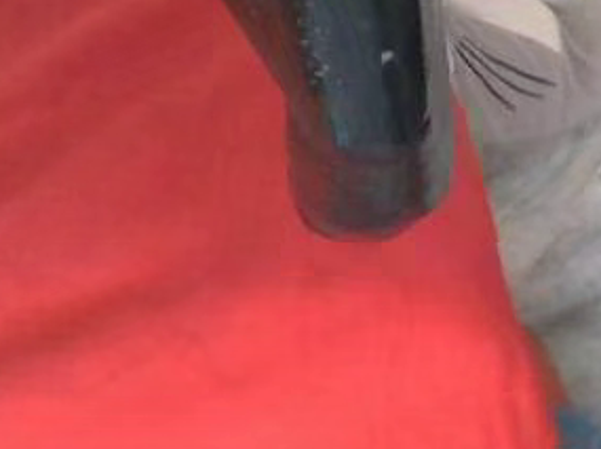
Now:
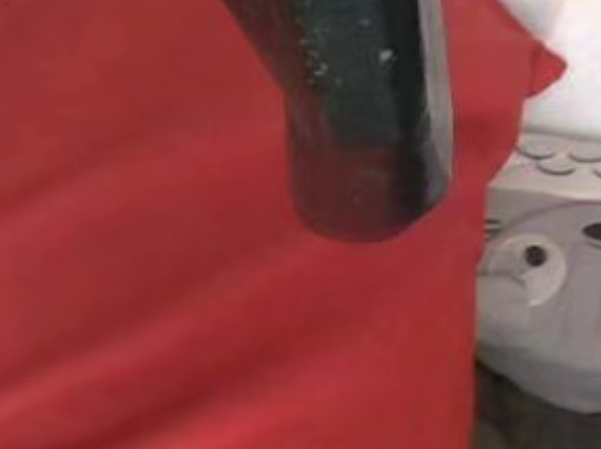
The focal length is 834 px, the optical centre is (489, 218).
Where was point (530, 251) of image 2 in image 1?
out of view
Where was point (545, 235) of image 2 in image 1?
out of view
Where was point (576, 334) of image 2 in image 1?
hidden
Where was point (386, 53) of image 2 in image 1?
on the gripper
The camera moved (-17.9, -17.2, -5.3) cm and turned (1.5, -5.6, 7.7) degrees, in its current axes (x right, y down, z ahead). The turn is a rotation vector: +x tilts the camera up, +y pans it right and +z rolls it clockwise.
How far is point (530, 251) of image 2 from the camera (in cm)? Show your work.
In image 1: out of view, so can't triangulate
Estimated depth: about 65.0 cm
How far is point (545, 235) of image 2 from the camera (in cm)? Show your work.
In image 1: out of view, so can't triangulate
Estimated depth: about 65.6 cm
